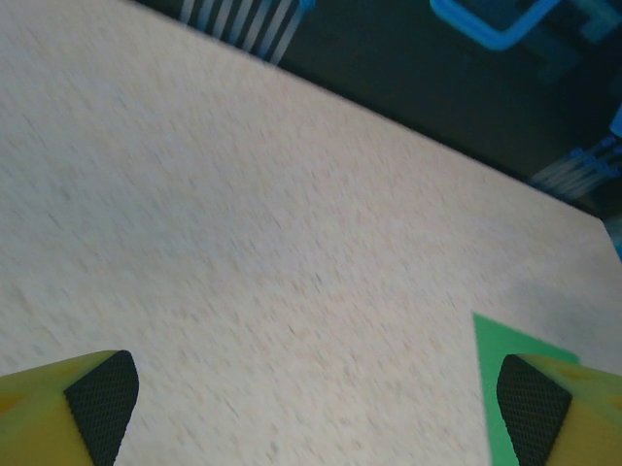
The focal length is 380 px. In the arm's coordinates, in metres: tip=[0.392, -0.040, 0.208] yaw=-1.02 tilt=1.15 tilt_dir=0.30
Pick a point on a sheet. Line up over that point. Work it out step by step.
Sheet: at (490, 357)
Where the gripper would land: (164, 444)
Offset right in the image ≈ 0.323 m
Offset up in the image ≈ 0.104 m
Image right, in the arm's axes = (cos(yaw), sin(yaw)) = (cos(-1.02), sin(-1.02)) = (0.523, -0.852)
Image up, in the arm's axes = (-sin(yaw), cos(yaw)) = (0.852, 0.523)
Move = offset right · image right + offset up · image up = 0.323 · (0.523, -0.852) + 0.104 · (0.852, 0.523) = (0.258, -0.221) m
Goal = tip + move = (0.392, -0.040) + (0.258, -0.221) = (0.650, -0.261) m
Distance to move = √(0.258² + (-0.221)²) = 0.340 m
Lined up before moving (within 0.02 m)? 0.340 ≥ 0.02, so no
